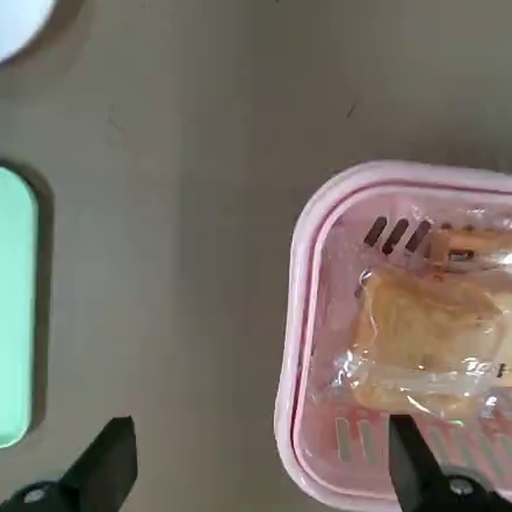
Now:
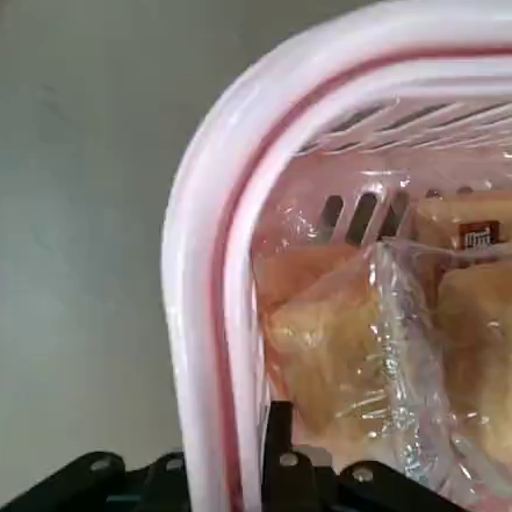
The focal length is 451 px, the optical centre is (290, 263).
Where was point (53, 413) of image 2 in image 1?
[114, 349]
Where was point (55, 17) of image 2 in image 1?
[116, 58]
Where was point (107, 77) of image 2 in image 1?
[154, 100]
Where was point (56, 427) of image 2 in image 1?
[116, 360]
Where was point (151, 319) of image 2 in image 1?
[187, 277]
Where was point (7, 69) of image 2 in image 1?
[82, 95]
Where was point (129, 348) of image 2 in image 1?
[170, 299]
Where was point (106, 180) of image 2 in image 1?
[153, 175]
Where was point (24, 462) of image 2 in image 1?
[93, 387]
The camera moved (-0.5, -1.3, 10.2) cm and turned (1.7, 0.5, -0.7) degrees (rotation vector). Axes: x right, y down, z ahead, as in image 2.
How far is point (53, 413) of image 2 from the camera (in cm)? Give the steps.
Match in image 1: (114, 349)
Lens distortion: small
With the camera's turn undone = (114, 349) rotated by (-1.7, -0.5, 0.7) degrees = (107, 361)
Shift in x = 107 - 53 = 54 px
Pixels from centre = 107 - 290 = -183 px
Depth = (focal length · move right - pixels from centre · move ahead) / shift = (451 · (-0.5) - (-183) · 10.2) / 54 = (-225.5 - (-1866.6)) / 54 = 1641.1 / 54 = 30.4 cm
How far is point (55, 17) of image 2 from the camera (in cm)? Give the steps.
Match in image 1: (116, 58)
Lens distortion: small
With the camera's turn undone = (116, 58) rotated by (-1.7, -0.5, 0.7) degrees = (116, 71)
Shift in x = 116 - 55 = 61 px
Pixels from centre = 116 - 290 = -174 px
Depth = (focal length · move right - pixels from centre · move ahead) / shift = (451 · (-0.5) - (-174) · 10.2) / 61 = (-225.5 - (-1774.8)) / 61 = 1549.3 / 61 = 25.4 cm
